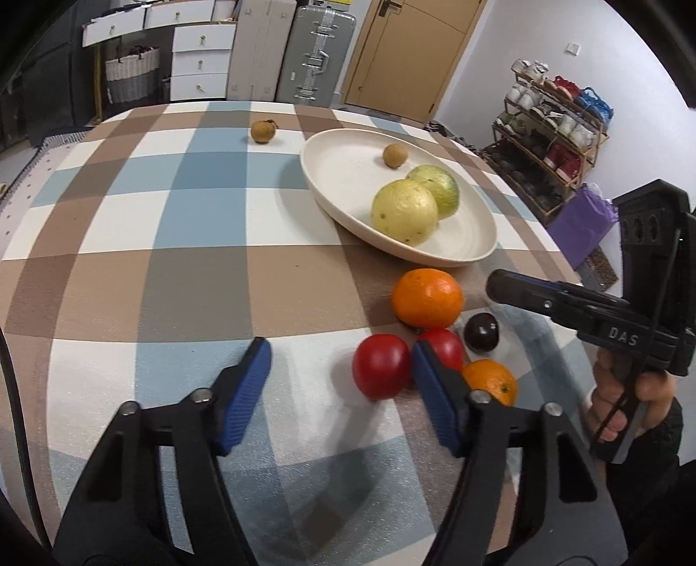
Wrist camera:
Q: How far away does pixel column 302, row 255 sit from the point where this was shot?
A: Looking through the camera, pixel column 302, row 255 is about 17.4 cm away.
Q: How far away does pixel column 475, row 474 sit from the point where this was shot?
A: Looking through the camera, pixel column 475, row 474 is about 4.3 cm away.
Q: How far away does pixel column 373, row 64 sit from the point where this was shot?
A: Looking through the camera, pixel column 373, row 64 is about 162.0 cm away.
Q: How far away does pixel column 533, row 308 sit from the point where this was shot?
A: Looking through the camera, pixel column 533, row 308 is about 14.1 cm away.
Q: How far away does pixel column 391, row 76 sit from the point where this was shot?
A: Looking through the camera, pixel column 391, row 76 is about 173.1 cm away.
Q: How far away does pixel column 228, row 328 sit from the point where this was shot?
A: Looking through the camera, pixel column 228, row 328 is about 12.9 cm away.
